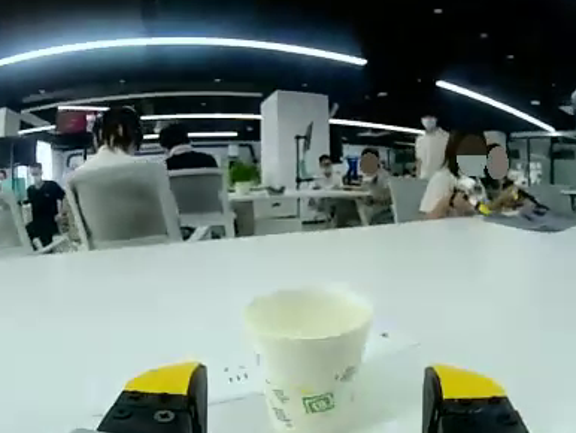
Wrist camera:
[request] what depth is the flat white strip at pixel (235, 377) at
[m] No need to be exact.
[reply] about 0.23 m
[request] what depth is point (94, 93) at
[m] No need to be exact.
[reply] about 4.30 m
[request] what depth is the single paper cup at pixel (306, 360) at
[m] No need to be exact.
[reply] about 0.14 m
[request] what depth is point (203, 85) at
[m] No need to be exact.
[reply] about 4.78 m
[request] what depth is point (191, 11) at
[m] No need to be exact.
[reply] about 2.56 m
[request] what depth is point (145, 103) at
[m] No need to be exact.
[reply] about 5.13 m
